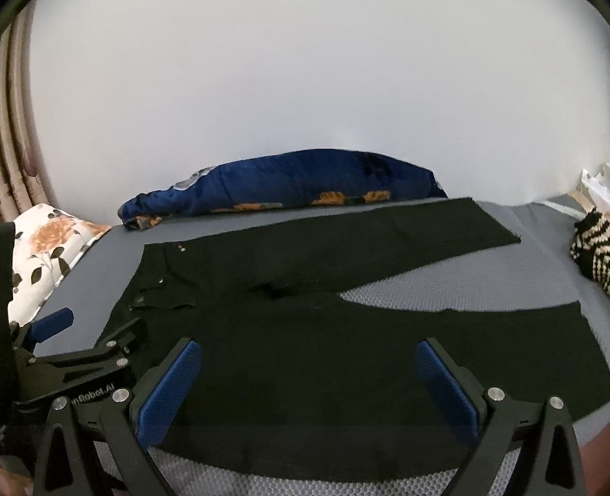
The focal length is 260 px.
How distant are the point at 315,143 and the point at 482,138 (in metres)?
0.454

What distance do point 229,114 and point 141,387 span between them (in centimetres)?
63.9

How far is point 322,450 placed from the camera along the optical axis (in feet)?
0.555

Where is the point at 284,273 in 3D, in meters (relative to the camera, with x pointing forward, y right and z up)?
(0.370, -0.030, -0.037)

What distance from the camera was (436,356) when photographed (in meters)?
0.089

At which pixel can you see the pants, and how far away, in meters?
[351, 340], 0.271 meters

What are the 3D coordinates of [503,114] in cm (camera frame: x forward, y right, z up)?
(46.3, 53.0, 36.9)

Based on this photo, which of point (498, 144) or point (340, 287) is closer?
point (340, 287)

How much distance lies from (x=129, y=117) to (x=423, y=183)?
817 millimetres

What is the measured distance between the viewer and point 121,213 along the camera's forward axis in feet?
1.948

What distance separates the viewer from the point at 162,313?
12.92 inches

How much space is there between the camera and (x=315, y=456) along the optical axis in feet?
0.541

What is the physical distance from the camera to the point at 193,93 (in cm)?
52.3

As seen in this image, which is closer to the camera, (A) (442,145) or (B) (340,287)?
(B) (340,287)

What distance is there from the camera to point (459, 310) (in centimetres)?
29.0

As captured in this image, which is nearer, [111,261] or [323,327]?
[323,327]

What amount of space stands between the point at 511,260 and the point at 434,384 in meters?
0.425

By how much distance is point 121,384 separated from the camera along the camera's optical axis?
9.7 centimetres
